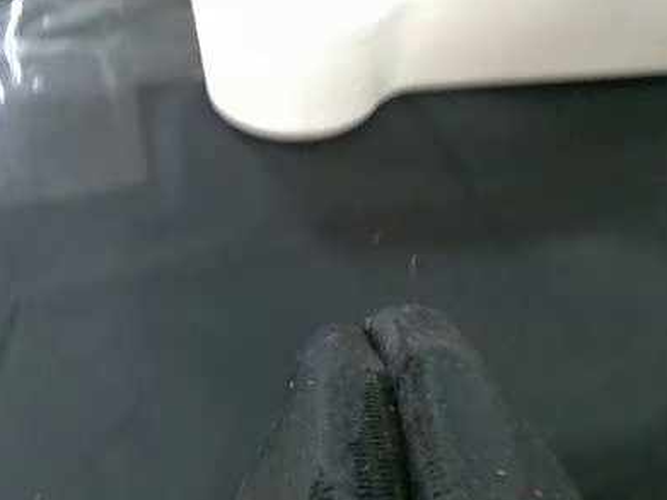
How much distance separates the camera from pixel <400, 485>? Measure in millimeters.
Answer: 60 millimeters.
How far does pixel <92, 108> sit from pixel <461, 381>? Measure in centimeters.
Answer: 16.7 centimeters.
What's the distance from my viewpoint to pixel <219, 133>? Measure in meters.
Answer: 0.195 meters.
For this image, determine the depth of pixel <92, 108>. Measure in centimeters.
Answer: 20.3 centimeters.
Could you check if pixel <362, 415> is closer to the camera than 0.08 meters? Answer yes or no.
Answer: Yes.
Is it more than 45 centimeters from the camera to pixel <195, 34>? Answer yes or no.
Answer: No.
